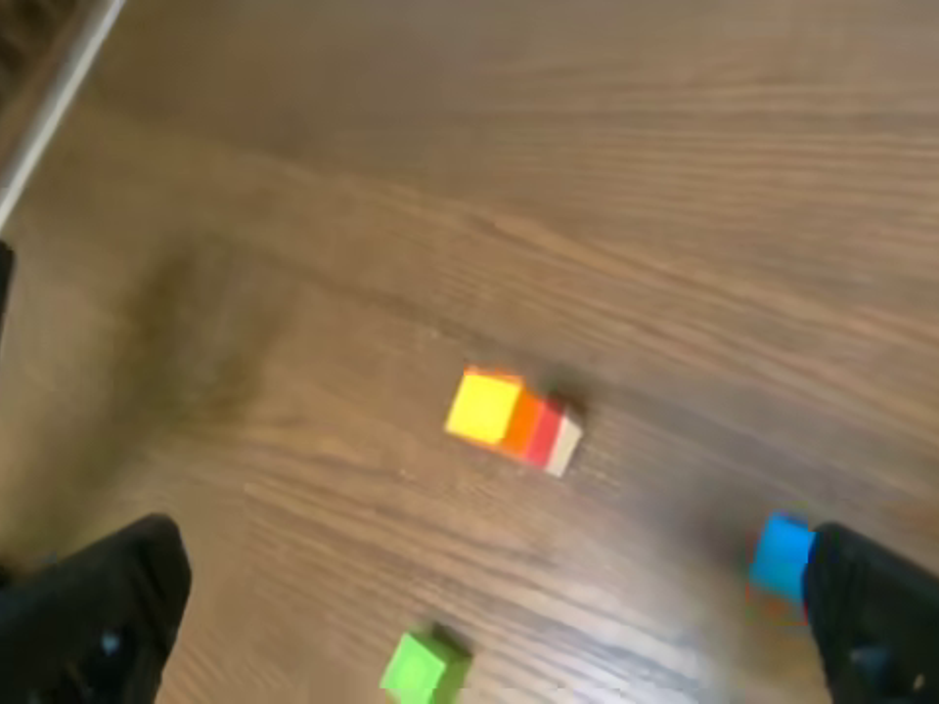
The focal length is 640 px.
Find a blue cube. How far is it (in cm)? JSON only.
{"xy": [783, 554], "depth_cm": 24.1}
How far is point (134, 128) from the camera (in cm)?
60.1
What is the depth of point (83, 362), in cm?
50.7
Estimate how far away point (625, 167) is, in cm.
36.4
